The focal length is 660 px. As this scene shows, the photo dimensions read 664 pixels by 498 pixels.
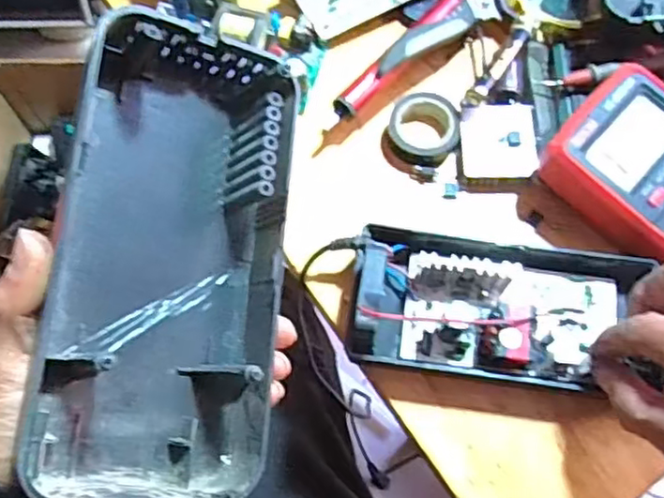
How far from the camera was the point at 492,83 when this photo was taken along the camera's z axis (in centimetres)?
42.8

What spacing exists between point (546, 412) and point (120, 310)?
25.1cm

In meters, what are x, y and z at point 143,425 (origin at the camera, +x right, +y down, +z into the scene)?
(-0.086, 0.081, 0.306)

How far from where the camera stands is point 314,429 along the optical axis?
51.8 centimetres

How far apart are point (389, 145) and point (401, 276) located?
0.099m

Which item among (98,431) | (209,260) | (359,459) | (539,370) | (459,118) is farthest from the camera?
(359,459)

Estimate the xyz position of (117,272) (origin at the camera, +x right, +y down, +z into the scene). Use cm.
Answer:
(-10.0, 1.1, 31.1)

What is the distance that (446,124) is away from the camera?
0.445 metres

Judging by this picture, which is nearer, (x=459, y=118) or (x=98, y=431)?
(x=98, y=431)

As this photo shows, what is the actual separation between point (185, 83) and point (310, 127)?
0.136 m

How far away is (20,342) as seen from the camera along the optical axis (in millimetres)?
280

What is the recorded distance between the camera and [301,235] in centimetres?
43.3

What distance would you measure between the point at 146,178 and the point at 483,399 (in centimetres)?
23.1

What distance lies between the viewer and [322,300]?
41.7cm

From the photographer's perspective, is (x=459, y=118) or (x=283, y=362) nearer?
(x=283, y=362)

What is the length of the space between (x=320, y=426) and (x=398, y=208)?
19.4 cm

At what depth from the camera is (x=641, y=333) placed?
0.319 metres

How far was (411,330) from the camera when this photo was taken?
1.296 ft

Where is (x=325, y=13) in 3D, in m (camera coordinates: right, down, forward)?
(-0.004, -0.172, 0.476)

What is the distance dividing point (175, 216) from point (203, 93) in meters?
0.066

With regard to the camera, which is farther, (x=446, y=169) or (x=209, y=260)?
(x=446, y=169)

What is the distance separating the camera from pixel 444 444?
0.386 metres

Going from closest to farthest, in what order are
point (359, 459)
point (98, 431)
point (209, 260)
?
point (98, 431) < point (209, 260) < point (359, 459)
